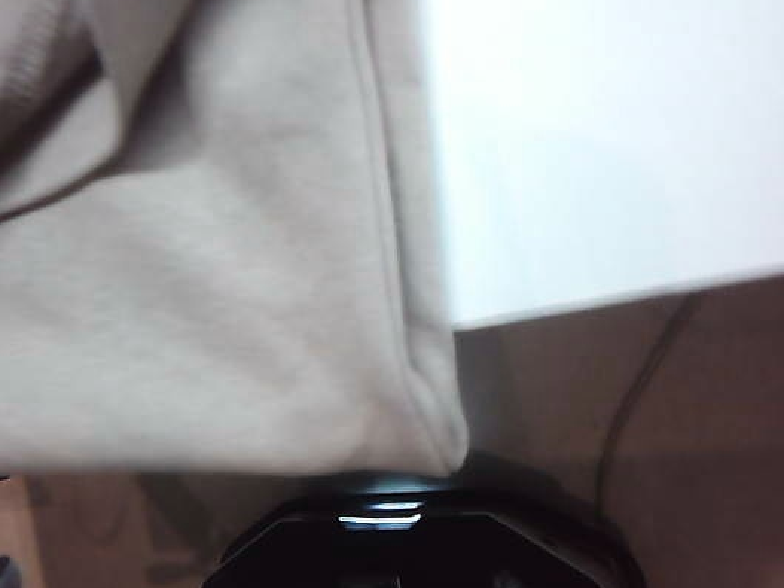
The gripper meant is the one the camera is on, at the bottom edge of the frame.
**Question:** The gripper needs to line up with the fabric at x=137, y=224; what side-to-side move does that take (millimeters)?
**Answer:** I'd say 31 millimeters to the left.

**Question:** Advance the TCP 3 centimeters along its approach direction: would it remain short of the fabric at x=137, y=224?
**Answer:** Yes.

